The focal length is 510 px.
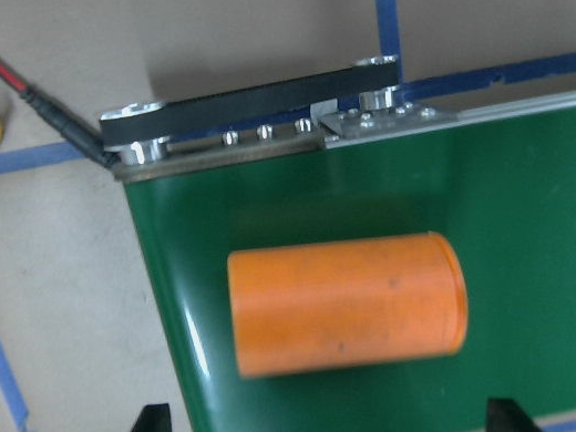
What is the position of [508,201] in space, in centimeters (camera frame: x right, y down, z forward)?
(10.1, -0.7, 23.5)

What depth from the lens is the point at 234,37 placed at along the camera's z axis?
0.275 metres

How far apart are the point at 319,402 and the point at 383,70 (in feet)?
0.538

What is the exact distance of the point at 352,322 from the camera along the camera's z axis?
0.203 metres

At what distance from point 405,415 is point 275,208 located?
5.00 inches

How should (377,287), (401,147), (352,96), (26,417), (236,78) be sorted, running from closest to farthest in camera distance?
1. (377,287)
2. (401,147)
3. (352,96)
4. (236,78)
5. (26,417)

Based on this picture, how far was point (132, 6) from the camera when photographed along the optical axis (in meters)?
0.266

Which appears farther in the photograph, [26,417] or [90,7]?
[26,417]

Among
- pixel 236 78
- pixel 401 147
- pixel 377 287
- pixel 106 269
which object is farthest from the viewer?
pixel 106 269

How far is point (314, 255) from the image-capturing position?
213 mm

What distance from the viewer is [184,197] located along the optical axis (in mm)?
222

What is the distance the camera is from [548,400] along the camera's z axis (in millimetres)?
263

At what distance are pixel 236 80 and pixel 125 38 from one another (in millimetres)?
61

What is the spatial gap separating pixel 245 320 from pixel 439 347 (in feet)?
0.267

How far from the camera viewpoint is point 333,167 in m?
0.224

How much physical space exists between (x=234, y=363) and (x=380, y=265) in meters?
0.087

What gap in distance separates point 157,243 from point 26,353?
0.518ft

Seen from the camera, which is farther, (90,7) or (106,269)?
(106,269)

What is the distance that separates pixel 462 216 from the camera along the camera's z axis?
0.770 feet

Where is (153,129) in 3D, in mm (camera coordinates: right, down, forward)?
(-57, -37, 216)

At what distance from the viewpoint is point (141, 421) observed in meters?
0.131

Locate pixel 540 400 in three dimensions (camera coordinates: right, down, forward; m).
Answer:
(0.130, 0.095, 0.263)

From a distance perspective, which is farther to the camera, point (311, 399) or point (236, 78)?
point (236, 78)
